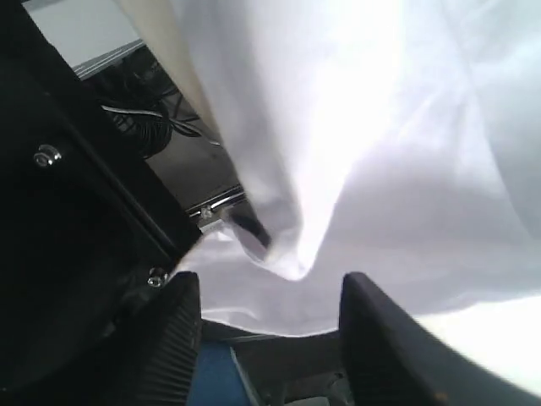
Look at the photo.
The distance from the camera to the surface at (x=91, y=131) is 16 cm.
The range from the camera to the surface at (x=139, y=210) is 18 cm.
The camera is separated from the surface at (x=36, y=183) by 17 cm.
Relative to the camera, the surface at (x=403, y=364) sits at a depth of 7 cm.
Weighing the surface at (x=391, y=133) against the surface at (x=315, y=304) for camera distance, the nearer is the surface at (x=391, y=133).
